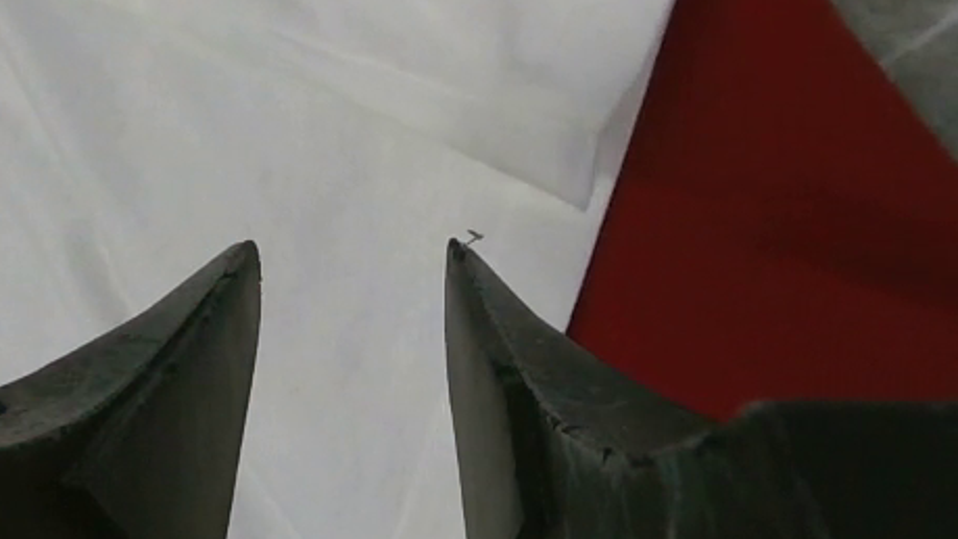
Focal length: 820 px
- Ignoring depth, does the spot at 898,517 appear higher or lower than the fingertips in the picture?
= lower
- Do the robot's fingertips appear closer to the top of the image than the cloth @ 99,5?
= no
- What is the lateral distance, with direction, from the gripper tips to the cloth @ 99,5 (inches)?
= left by 3.3
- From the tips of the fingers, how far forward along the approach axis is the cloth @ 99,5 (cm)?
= 12.5
